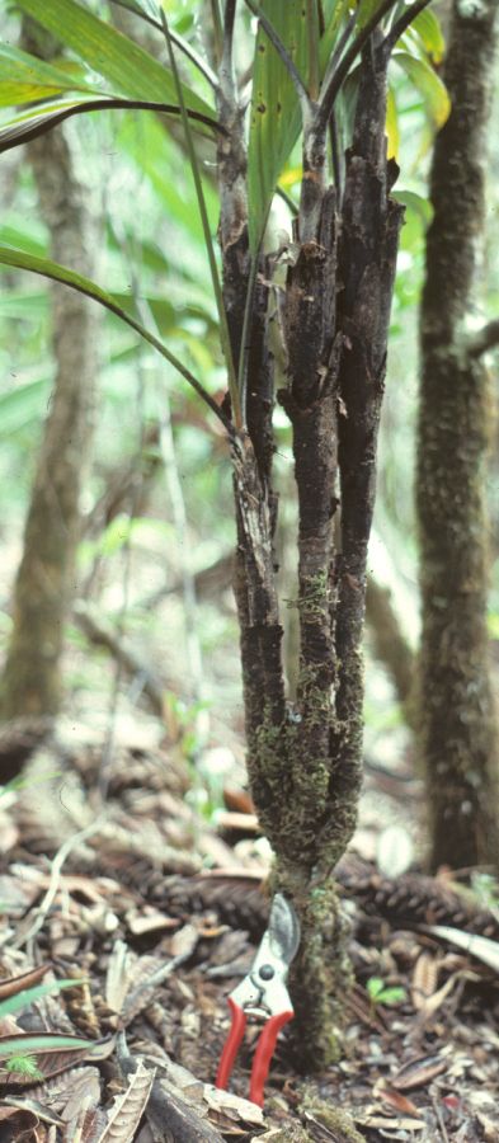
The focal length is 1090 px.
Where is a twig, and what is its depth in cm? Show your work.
Location: (56, 878)
Edge pixels: (18, 948), (99, 814)
Size in pixels = sqrt((99 - 18)**2 + (948 - 814)**2) = 157 px
Physical size ~ 20.8 cm
Distance = focal length * physical size / size in pixels = 1090 * 20.8 / 157 = 144.4 cm
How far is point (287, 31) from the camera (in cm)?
97.5
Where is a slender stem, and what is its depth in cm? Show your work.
Location: (207, 233)
Edge pixels: (161, 8), (241, 423)
Size in pixels = sqrt((241 - 161)**2 + (423 - 8)**2) = 423 px
Physical size ~ 39.6 cm
Distance = focal length * physical size / size in pixels = 1090 * 39.6 / 423 = 102.0 cm
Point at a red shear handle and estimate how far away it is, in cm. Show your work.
Location: (266, 1054)
Edge pixels: (252, 1102), (279, 1012)
Size in pixels = sqrt((279 - 252)**2 + (1102 - 1012)**2) = 94 px
Physical size ~ 9.4 cm
Distance = focal length * physical size / size in pixels = 1090 * 9.4 / 94 = 109.0 cm
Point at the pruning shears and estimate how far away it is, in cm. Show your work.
Location: (264, 997)
Edge pixels: (252, 1101), (287, 901)
Size in pixels = sqrt((287 - 252)**2 + (1101 - 901)**2) = 203 px
Physical size ~ 20.9 cm
Distance = focal length * physical size / size in pixels = 1090 * 20.9 / 203 = 112.2 cm
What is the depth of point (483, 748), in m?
1.63
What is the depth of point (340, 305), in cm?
100.0
